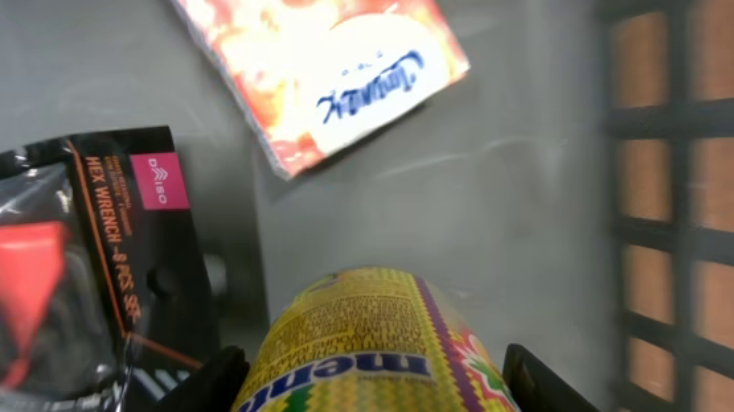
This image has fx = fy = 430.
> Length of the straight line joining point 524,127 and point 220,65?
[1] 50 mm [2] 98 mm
[2] 98 mm
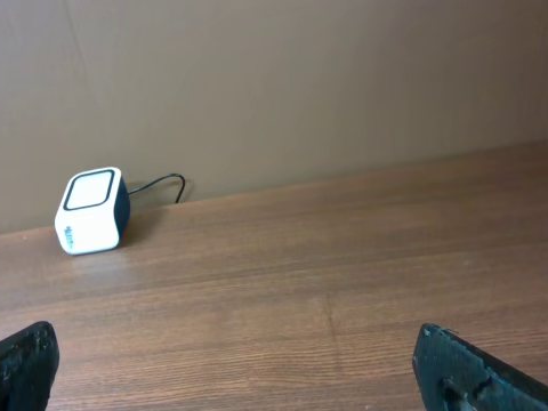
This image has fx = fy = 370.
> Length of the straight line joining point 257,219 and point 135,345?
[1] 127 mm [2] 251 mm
[2] 251 mm
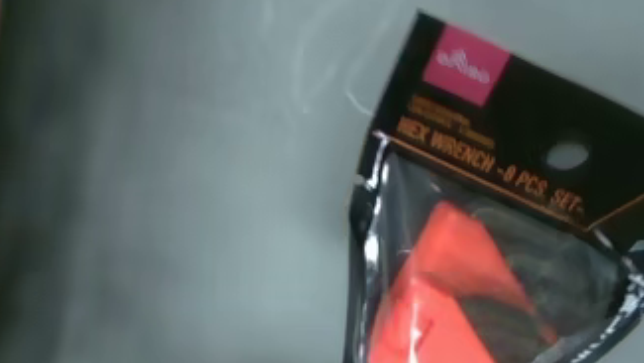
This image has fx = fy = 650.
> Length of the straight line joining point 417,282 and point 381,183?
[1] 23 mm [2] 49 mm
[1] 23 mm
